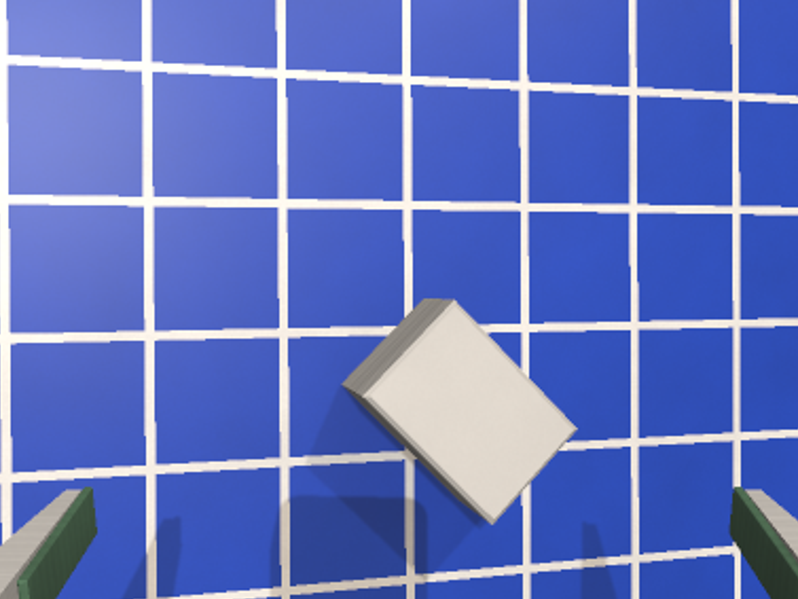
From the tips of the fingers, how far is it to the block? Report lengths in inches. 3.0
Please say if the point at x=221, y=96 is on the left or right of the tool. left
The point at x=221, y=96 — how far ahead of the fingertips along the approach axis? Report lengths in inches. 4.2
